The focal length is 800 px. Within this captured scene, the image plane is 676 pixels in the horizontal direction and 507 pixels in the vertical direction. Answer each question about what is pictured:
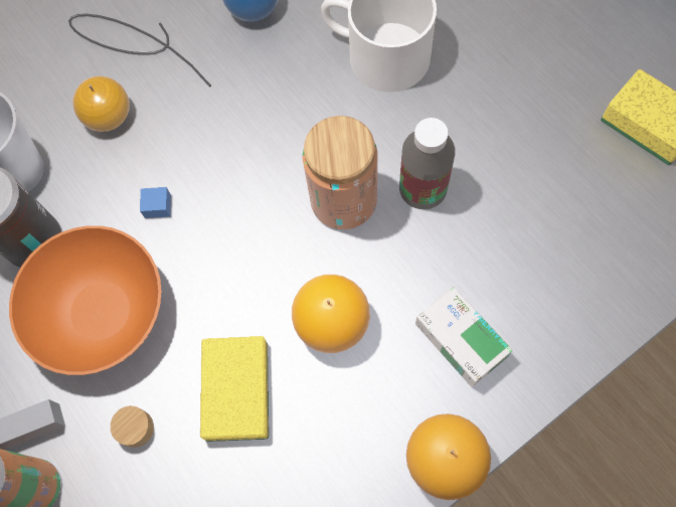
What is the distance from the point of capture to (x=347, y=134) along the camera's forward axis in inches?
29.07

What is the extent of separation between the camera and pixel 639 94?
842 millimetres

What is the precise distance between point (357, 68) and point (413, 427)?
392 millimetres

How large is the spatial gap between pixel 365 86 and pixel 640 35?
31.1 cm

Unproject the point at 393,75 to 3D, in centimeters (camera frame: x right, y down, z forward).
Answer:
(6.0, -19.2, 86.4)

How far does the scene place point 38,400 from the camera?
31.25 inches

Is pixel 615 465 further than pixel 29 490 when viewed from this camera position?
Yes

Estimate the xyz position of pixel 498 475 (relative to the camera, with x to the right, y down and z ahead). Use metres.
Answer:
(0.288, 0.399, 1.448)

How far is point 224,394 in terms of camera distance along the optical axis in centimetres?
76.4

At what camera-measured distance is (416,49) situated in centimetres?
83.2

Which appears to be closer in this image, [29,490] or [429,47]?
[29,490]

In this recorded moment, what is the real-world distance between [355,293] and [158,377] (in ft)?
0.72

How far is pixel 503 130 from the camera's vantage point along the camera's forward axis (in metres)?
0.87

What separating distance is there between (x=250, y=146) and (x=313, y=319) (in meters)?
0.24

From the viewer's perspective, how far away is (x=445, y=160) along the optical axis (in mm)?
760

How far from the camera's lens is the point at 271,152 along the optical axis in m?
0.88

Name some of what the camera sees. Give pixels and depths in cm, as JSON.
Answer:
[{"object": "sponge", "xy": [655, 117], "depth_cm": 83.2}, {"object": "block", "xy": [23, 426], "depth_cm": 75.6}, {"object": "box", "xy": [463, 336], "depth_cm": 76.8}, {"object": "cylinder", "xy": [132, 427], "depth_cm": 75.9}]
